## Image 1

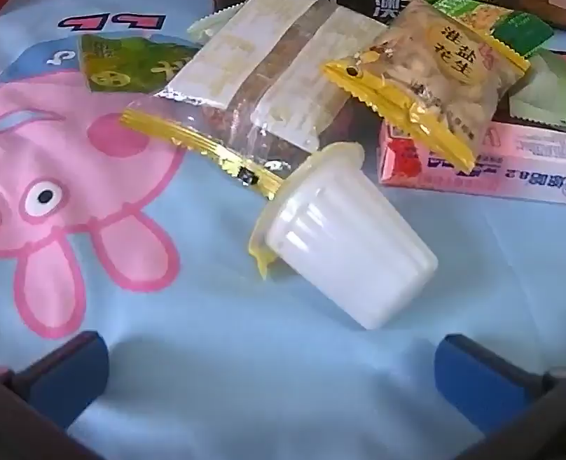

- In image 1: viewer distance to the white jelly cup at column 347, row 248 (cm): 14
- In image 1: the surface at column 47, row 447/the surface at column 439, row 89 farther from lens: surface at column 439, row 89
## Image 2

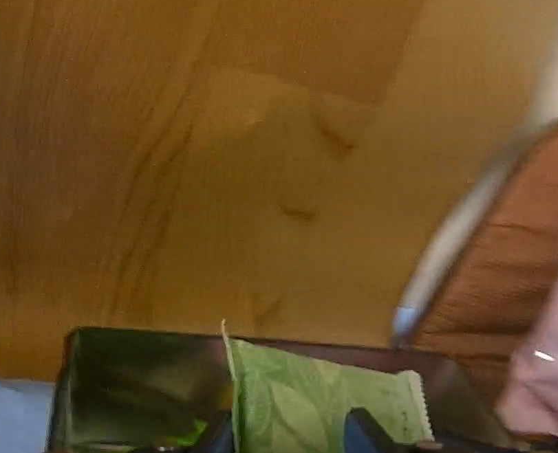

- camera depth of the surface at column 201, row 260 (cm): 31
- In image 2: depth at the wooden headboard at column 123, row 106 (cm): 24
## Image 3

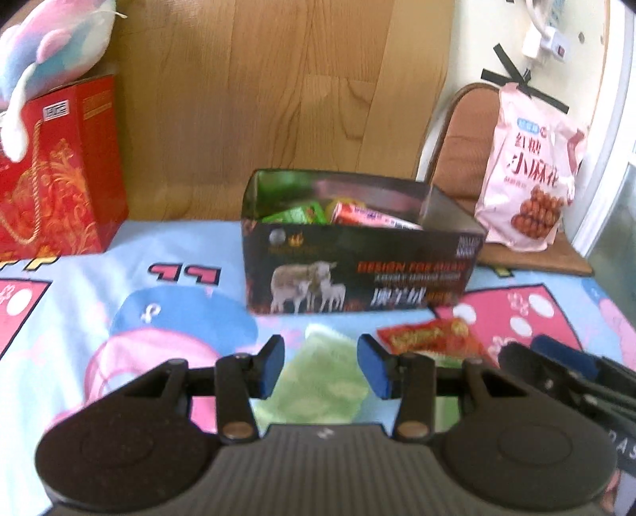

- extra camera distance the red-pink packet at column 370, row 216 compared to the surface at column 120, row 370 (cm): 12
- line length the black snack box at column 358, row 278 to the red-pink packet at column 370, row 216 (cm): 9
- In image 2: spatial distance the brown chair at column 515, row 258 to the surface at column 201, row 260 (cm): 22
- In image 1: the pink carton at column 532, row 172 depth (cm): 19
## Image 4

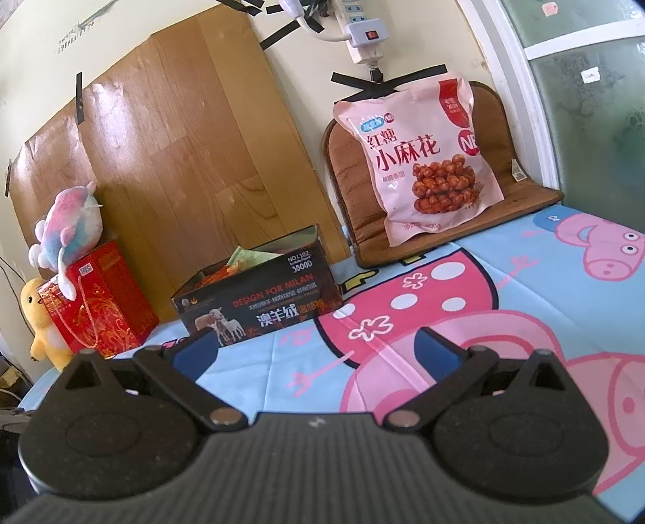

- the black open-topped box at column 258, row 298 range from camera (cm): 34
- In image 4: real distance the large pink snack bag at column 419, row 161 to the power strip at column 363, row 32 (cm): 23
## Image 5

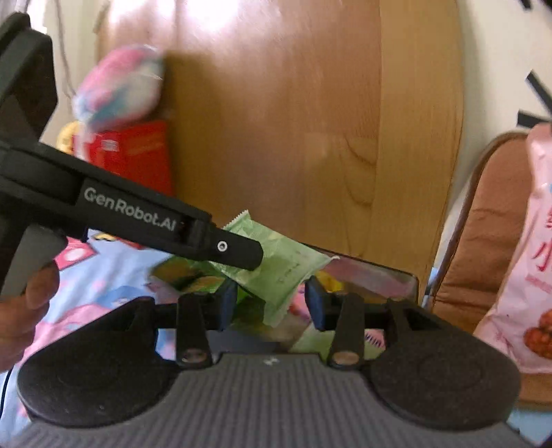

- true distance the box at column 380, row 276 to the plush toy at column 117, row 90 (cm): 39
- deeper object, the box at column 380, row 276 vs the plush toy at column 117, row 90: plush toy
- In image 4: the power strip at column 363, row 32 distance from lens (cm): 37
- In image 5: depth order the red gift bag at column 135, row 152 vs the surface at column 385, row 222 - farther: red gift bag at column 135, row 152
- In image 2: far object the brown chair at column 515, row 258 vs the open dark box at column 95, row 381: brown chair
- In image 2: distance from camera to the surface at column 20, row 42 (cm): 21
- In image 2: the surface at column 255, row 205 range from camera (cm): 29
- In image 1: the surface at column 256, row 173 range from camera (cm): 19
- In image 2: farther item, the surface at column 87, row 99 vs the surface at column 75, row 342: surface at column 87, row 99
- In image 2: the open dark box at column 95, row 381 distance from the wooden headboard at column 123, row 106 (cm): 13
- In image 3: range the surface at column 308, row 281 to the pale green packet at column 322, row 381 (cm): 8
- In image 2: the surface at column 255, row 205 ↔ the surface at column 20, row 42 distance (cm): 16
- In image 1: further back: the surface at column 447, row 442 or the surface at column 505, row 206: surface at column 505, row 206
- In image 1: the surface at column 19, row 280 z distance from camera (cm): 16
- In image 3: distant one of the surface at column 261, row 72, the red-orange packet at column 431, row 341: surface at column 261, row 72
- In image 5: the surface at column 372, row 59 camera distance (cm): 21
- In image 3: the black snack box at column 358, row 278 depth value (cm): 23
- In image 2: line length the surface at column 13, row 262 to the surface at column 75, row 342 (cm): 11
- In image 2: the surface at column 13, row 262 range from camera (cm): 27
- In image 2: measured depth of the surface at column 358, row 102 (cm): 26
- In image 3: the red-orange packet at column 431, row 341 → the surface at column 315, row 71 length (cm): 31
